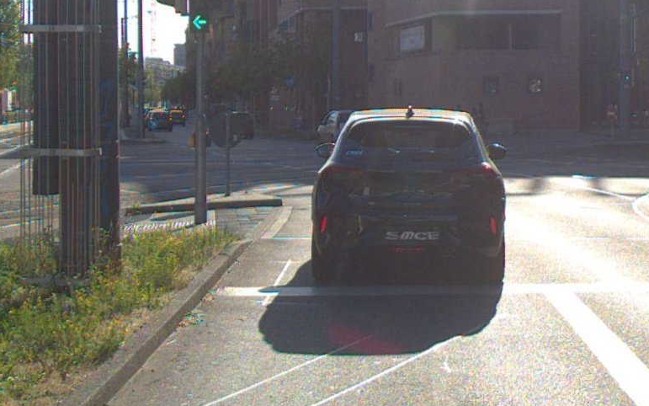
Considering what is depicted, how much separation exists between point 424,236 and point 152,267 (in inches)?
89.9

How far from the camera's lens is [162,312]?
377 inches

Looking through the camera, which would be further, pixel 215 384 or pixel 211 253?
pixel 211 253

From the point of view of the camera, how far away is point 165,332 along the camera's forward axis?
28.9 ft

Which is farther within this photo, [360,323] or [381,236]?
[381,236]

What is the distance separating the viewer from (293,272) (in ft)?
41.0

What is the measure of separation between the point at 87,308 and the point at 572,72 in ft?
220

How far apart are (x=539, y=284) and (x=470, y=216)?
87cm

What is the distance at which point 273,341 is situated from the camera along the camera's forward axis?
8.96 metres

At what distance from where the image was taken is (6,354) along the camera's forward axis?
7571 mm

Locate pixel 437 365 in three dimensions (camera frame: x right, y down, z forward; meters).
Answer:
(0.66, 0.91, 8.02)

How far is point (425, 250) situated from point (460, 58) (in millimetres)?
63752

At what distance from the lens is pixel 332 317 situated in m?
9.89

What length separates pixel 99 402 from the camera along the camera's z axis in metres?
6.79

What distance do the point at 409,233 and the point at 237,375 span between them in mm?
3597

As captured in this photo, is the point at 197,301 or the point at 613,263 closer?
the point at 197,301

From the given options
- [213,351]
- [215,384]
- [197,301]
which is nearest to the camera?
[215,384]

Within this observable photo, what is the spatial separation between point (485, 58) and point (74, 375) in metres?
67.7

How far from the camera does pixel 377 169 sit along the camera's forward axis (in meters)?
11.3

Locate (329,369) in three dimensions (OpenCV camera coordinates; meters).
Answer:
(0.03, 0.92, 8.03)

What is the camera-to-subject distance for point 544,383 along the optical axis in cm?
762

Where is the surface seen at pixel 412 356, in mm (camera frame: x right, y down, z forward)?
(541, 897, 8425)

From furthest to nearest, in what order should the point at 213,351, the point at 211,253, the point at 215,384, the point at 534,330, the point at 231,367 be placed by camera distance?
the point at 211,253
the point at 534,330
the point at 213,351
the point at 231,367
the point at 215,384
